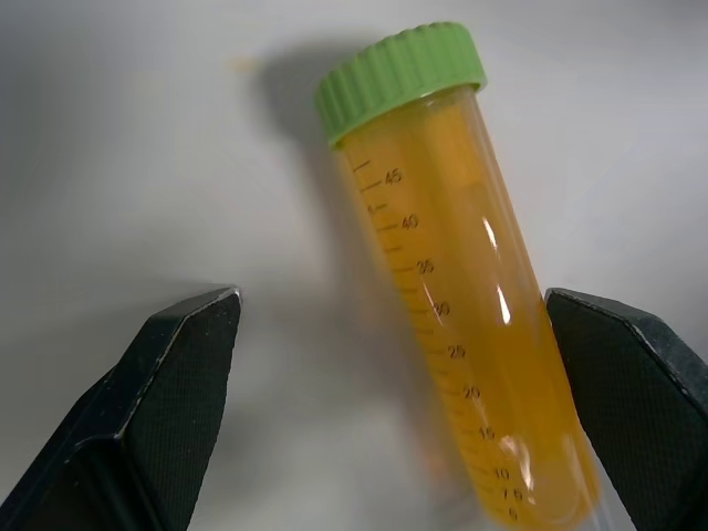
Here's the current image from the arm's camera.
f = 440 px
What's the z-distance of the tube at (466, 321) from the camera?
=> 8.6cm.
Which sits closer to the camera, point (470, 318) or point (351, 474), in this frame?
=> Point (470, 318).
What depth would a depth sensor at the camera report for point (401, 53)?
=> 8.0cm.
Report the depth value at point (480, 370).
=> 8.7cm.
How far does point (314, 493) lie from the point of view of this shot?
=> 10.5cm.
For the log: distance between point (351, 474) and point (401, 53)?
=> 9.4cm.
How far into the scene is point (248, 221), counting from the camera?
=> 10.0cm.
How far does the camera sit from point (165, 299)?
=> 9.8cm.
